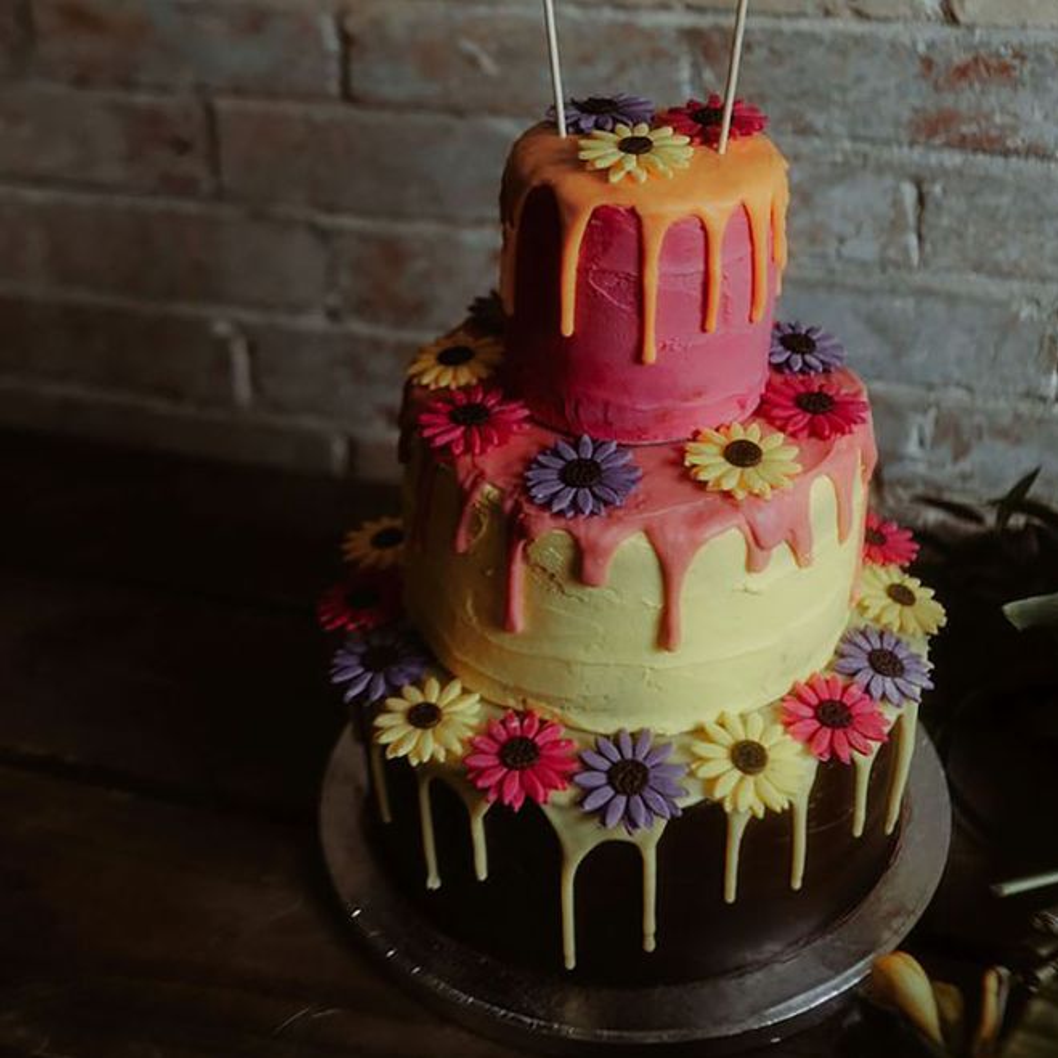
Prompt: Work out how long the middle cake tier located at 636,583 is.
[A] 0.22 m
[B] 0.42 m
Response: A

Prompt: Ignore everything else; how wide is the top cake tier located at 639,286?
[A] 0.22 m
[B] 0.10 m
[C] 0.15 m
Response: C

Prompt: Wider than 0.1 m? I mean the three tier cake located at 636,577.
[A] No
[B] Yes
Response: B

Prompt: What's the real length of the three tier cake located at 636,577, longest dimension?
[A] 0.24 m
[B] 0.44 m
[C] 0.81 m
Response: B

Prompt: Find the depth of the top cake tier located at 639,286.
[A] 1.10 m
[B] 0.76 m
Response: A

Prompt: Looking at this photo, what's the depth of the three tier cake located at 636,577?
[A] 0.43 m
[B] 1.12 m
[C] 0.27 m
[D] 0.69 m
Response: B

